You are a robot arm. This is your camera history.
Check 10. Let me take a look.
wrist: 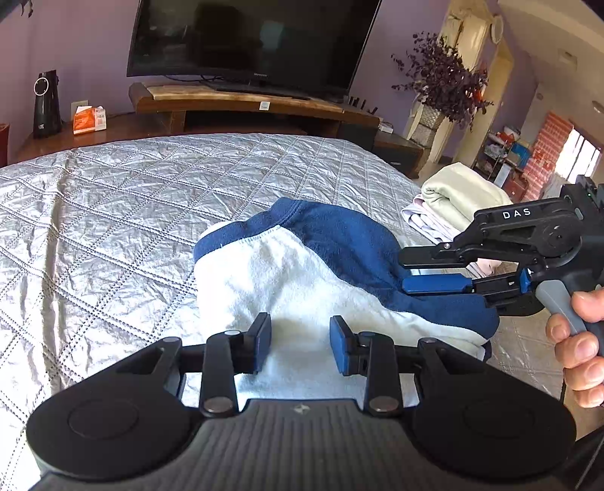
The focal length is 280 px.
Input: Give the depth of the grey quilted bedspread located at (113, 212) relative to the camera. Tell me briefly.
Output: Approximately 244 mm.
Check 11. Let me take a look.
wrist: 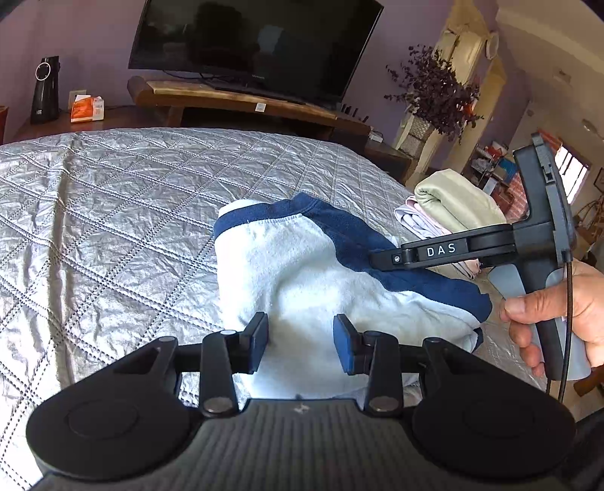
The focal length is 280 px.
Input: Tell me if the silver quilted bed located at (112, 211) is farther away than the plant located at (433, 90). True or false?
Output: False.
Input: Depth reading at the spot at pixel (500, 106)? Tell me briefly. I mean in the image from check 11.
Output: 3160 mm.
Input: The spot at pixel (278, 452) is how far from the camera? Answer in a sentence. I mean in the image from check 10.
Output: That's 46 mm.
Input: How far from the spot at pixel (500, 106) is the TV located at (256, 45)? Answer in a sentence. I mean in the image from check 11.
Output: The distance is about 4358 mm.
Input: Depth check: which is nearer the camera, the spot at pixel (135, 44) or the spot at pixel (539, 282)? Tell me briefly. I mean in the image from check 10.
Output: The spot at pixel (539, 282), I think.
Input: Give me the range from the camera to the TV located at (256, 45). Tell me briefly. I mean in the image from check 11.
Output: 898 mm from the camera.
